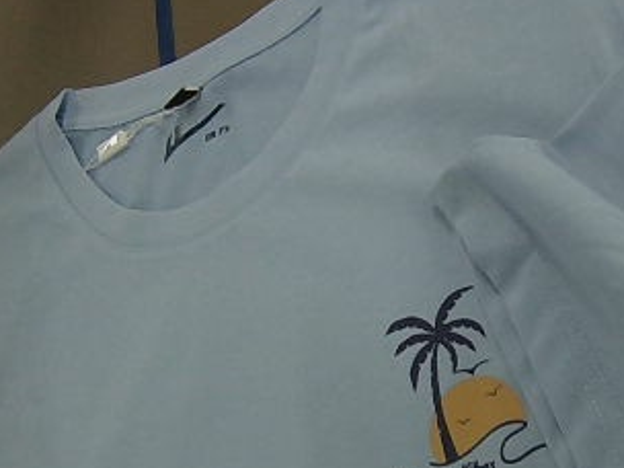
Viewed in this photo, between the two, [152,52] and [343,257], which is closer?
[343,257]

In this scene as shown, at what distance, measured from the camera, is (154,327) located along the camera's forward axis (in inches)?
16.90

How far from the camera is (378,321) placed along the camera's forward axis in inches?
14.26

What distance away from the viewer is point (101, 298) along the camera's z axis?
0.455m

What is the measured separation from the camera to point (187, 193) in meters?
0.445

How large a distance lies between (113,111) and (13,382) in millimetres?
140

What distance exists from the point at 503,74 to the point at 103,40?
237 mm

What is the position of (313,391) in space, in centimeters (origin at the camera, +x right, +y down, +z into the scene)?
(0.0, 6.1, 36.9)

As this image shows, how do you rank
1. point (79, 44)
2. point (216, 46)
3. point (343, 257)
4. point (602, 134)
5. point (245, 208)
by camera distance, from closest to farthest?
point (602, 134) < point (343, 257) < point (245, 208) < point (216, 46) < point (79, 44)

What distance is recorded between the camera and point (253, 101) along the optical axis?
0.439 meters

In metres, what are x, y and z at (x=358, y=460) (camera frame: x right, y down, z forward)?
(0.017, 0.084, 0.348)

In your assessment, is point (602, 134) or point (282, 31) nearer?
point (602, 134)

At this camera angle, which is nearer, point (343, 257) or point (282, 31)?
point (343, 257)

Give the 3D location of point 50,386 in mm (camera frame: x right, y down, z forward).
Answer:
(-120, 71, 456)

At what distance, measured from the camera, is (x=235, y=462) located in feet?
1.249

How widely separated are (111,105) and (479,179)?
0.725 feet

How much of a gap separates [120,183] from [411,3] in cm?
16.7

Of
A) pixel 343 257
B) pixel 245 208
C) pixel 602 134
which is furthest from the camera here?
pixel 245 208

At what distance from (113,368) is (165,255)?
5.5cm

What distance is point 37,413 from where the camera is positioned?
45.6 centimetres

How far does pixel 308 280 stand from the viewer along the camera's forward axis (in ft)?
1.273

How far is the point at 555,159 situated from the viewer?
0.334m

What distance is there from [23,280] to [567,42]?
0.951ft
